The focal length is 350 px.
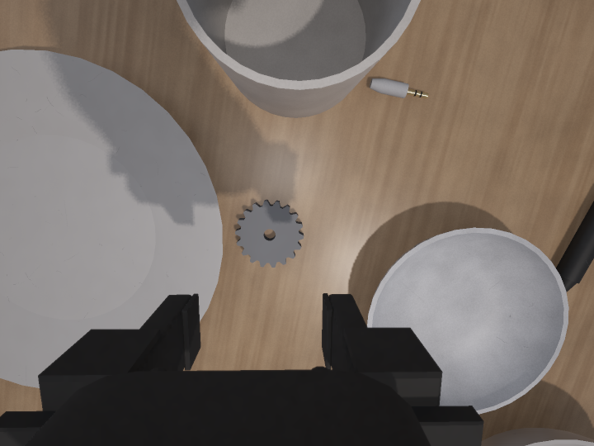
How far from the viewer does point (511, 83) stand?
21.8cm

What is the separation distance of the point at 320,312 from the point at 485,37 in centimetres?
20.1

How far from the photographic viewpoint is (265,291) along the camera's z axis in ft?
0.79

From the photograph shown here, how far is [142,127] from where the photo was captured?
207mm

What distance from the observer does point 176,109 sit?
0.22m

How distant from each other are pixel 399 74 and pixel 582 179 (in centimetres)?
13.9

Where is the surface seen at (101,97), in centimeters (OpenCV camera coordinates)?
(-11.2, -7.3, 20.3)

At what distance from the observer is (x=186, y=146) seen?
0.679ft

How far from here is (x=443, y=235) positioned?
0.20 m

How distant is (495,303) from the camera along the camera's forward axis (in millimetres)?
240

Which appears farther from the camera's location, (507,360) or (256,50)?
(507,360)

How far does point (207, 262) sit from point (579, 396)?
0.29 meters

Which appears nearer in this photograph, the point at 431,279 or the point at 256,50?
the point at 256,50

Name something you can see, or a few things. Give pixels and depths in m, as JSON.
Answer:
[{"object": "gear", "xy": [263, 244], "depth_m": 0.226}, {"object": "plug", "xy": [395, 88], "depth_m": 0.209}, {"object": "bowl", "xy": [478, 312], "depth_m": 0.241}, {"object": "plate", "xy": [92, 209], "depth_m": 0.224}]

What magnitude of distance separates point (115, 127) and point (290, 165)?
106mm

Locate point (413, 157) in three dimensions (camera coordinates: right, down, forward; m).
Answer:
(0.075, -0.042, 0.225)

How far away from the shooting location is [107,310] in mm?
237

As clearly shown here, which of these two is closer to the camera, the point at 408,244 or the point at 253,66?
the point at 253,66
